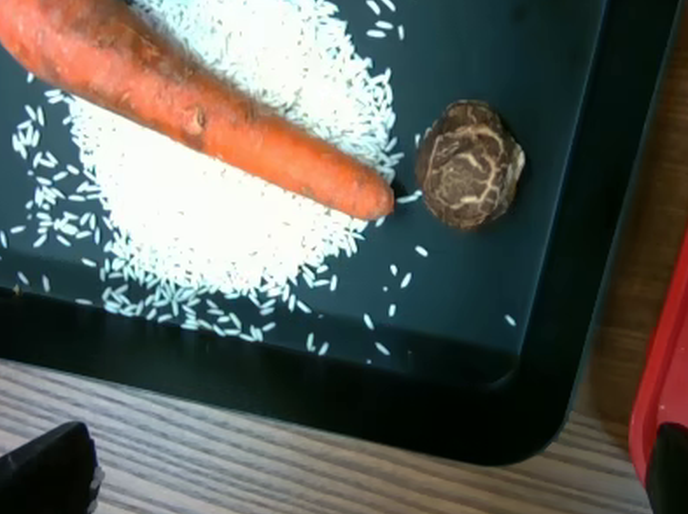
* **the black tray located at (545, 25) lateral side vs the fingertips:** Right
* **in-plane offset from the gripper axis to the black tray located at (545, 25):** 5.9 cm to the right, 5.6 cm up
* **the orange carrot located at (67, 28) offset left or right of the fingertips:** 9.6 cm to the left
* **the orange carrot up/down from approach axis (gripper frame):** 5.7 cm up
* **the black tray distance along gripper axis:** 14.2 cm
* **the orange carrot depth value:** 17.5 cm
